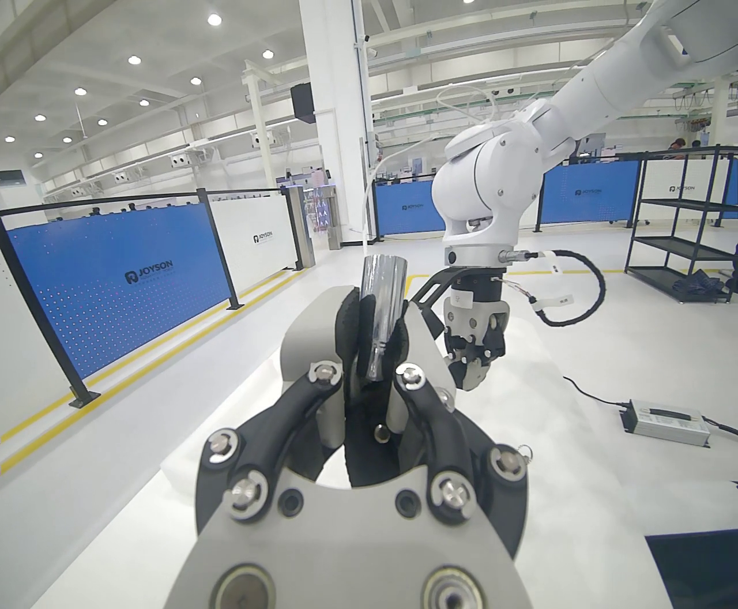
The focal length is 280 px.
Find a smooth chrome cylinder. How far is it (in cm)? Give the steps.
Pixel: (383, 282)
Opposite edges: (371, 380), (387, 255)
Size in the image = √((387 - 371)² + (380 - 255)²) = 126 px
Physical size ≈ 5.1 cm
Depth = focal length × physical size / size in the image = 280 × 5.1 / 126 = 11.3 cm
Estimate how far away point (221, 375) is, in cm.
176.7
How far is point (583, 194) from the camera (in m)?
4.243
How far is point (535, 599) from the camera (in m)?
0.210
